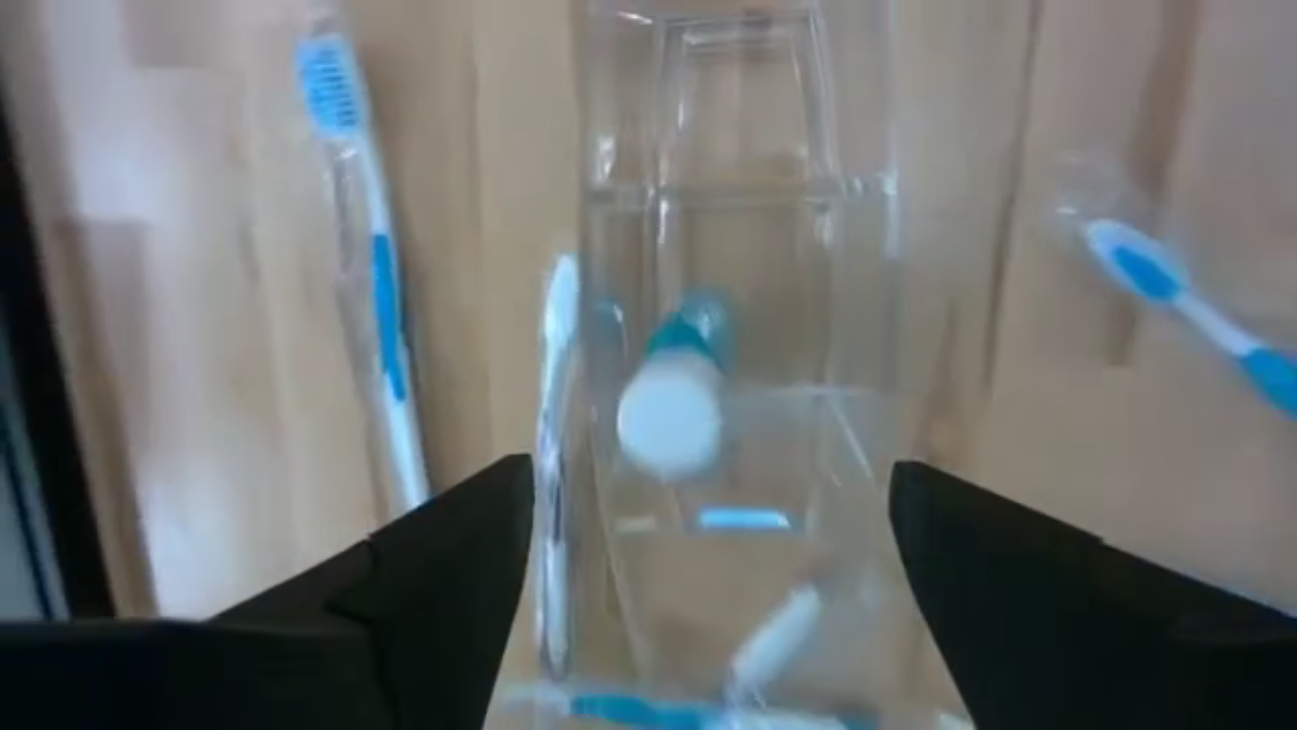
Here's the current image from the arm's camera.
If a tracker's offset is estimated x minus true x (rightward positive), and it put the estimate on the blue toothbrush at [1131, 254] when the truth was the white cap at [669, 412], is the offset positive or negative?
Positive.
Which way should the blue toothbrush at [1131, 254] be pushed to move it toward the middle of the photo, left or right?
Left.
